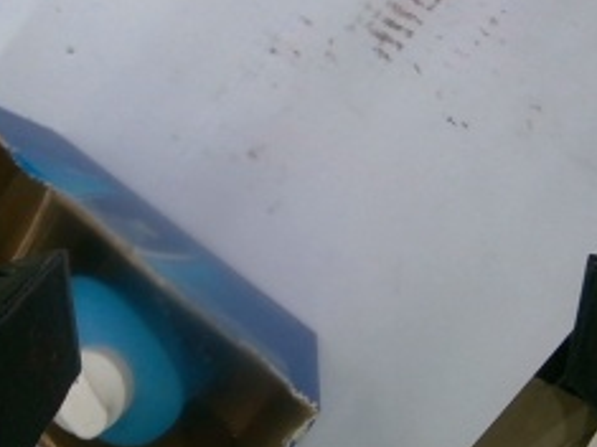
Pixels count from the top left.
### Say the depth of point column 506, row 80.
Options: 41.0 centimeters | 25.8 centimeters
41.0 centimeters

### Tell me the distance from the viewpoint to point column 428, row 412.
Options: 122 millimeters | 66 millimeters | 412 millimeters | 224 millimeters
412 millimeters

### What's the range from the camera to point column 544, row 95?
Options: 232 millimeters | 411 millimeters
411 millimeters

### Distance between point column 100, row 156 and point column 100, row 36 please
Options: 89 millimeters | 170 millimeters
89 millimeters

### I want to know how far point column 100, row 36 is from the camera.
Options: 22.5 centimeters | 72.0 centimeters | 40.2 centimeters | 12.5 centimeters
40.2 centimeters

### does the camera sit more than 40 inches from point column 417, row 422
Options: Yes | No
No

